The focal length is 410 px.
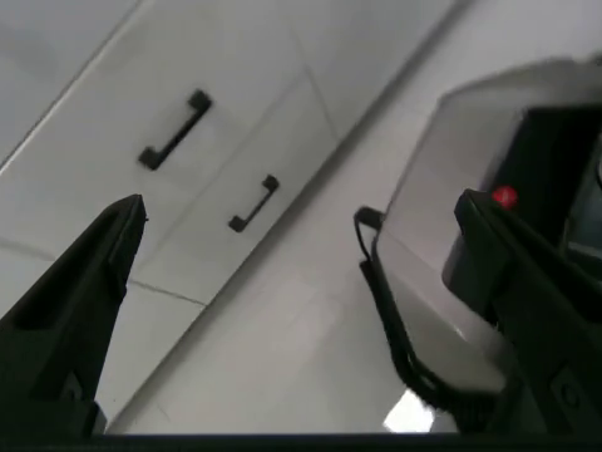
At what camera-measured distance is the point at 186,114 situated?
0.413 meters

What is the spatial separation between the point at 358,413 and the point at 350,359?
0.085 meters

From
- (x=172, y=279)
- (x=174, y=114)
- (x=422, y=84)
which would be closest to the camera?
(x=174, y=114)

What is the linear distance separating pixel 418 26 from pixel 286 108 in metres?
0.289

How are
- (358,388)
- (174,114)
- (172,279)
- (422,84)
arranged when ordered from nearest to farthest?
1. (174,114)
2. (172,279)
3. (358,388)
4. (422,84)

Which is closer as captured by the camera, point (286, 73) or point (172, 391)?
point (286, 73)

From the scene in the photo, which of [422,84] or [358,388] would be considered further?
[422,84]

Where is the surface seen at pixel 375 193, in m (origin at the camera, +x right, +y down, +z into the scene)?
(0.141, -0.060, 0.784)

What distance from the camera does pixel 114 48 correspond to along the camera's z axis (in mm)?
329

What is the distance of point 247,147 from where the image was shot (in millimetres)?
505

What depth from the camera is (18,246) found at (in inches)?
13.94

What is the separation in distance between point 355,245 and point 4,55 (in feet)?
1.970

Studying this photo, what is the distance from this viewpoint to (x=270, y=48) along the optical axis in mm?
452

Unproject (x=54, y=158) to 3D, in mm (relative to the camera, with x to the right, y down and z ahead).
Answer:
(-211, -58, 338)

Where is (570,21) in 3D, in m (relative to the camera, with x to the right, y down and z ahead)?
(0.501, -0.381, 0.798)

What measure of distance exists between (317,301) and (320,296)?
0.033 feet

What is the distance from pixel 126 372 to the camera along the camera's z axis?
0.561 metres

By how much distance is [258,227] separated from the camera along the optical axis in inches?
24.16

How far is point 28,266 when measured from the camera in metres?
0.371

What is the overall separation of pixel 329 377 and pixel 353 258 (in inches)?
8.35

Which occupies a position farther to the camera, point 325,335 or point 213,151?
point 325,335

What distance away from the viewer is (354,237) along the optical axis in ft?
2.561

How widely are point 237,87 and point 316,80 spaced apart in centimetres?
13.4
